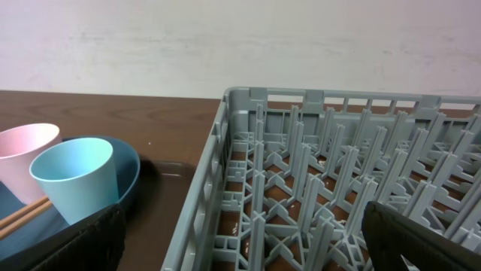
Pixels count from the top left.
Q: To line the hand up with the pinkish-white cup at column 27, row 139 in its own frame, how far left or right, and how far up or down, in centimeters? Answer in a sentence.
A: The gripper should go 27.4 cm to the left and 6.5 cm down.
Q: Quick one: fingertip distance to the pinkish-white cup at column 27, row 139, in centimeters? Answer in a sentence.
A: From the fingertips, the distance to the pinkish-white cup at column 27, row 139 comes to 34.9 cm.
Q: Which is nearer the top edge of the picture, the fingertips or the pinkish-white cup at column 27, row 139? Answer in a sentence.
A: The pinkish-white cup at column 27, row 139 is closer to the top edge than the fingertips.
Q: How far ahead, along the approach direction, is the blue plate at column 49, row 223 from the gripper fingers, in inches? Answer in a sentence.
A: Measured along the approach axis, the fingertips are short of the blue plate at column 49, row 223 by 5.6 in.
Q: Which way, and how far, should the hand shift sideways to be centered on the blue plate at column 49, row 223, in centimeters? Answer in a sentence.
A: Measured sideways from the fingers, the position of the blue plate at column 49, row 223 is 22.5 cm to the left.
